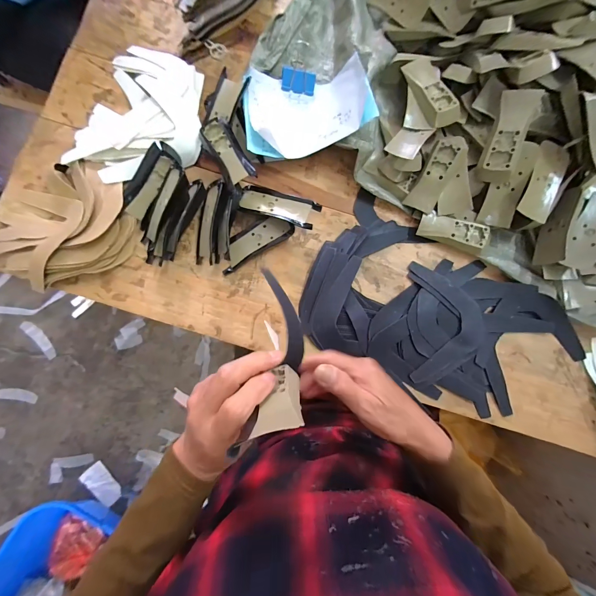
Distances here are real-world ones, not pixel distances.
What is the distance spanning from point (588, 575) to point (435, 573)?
96.6 centimetres

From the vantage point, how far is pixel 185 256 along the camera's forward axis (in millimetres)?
401

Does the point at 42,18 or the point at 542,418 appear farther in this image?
the point at 42,18

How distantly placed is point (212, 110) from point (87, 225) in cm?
23.4

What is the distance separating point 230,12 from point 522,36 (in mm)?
416

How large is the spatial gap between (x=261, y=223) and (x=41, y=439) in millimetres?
1254

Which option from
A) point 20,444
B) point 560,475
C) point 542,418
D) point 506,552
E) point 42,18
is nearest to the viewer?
point 506,552

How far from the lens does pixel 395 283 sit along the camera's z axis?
0.409 m

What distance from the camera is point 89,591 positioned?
238mm

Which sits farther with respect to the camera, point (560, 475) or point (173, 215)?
point (560, 475)

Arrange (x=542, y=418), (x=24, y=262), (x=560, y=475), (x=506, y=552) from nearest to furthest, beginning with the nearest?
(x=506, y=552) → (x=24, y=262) → (x=542, y=418) → (x=560, y=475)

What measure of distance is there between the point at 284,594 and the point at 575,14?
0.706 metres

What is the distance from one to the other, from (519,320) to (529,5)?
423 mm

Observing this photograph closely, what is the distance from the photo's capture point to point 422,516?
8.44 inches

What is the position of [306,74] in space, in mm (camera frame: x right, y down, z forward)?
(13, -335, 413)

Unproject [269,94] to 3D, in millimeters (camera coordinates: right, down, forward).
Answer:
(-42, -303, 412)

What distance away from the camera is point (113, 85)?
0.425 metres

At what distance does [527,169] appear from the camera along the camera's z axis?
36.7 centimetres

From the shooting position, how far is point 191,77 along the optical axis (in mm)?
405

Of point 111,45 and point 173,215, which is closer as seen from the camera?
point 173,215

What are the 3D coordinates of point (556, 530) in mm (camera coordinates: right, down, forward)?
(777, 699, 830)

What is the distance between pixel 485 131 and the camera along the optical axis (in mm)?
393

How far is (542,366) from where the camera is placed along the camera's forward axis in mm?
409
